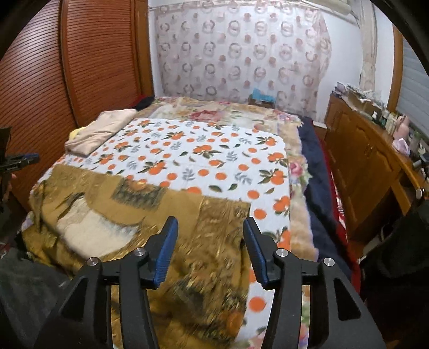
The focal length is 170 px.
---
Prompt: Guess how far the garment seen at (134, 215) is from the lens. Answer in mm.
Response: 223 mm

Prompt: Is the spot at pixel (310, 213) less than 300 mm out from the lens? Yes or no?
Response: No

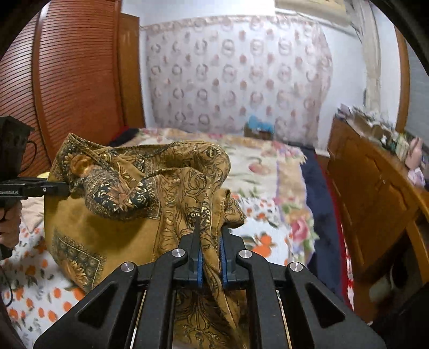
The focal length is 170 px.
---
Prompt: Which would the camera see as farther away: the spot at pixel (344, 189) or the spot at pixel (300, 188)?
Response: The spot at pixel (344, 189)

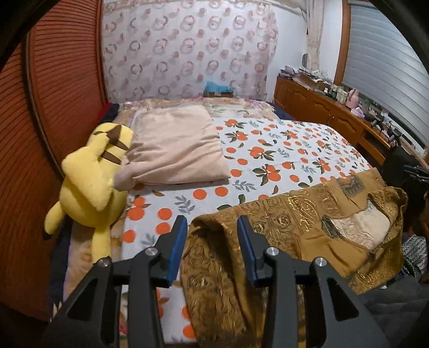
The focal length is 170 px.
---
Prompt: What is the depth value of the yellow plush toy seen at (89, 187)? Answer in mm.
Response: 333 mm

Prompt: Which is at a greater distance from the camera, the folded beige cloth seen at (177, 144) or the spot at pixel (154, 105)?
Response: The spot at pixel (154, 105)

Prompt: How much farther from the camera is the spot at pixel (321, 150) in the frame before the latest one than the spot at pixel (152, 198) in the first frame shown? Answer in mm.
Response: 1434 mm

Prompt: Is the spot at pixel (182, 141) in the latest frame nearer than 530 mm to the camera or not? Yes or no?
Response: Yes

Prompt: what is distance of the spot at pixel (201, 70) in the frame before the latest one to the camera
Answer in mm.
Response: 1644 mm

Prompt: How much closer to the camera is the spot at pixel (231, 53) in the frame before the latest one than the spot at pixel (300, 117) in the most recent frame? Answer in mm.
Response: 281 mm

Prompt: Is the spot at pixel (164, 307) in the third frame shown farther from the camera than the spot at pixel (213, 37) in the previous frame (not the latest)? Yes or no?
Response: No

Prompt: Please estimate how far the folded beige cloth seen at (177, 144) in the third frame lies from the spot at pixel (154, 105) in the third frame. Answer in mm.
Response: 1127 mm

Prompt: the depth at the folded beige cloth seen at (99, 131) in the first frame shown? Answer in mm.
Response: 427 mm

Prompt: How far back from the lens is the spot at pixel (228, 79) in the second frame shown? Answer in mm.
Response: 1635 mm

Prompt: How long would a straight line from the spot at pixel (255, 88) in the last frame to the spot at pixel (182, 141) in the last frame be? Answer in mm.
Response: 2191 mm

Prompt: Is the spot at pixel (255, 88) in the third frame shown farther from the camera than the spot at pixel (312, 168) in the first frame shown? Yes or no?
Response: Yes

